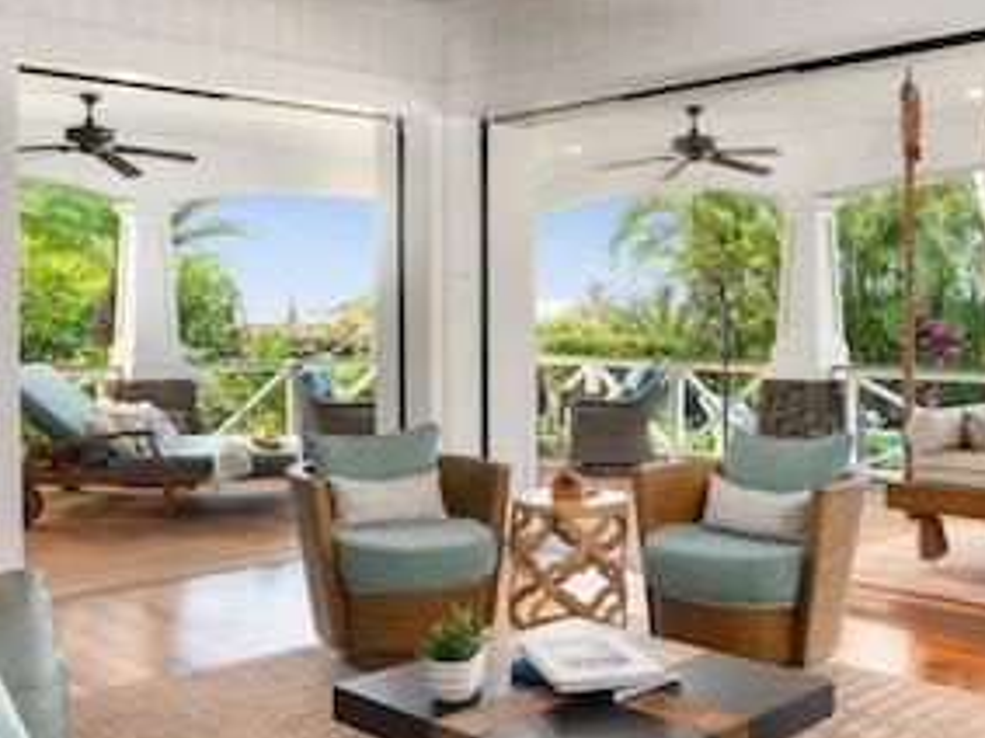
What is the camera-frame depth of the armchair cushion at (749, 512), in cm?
432.0
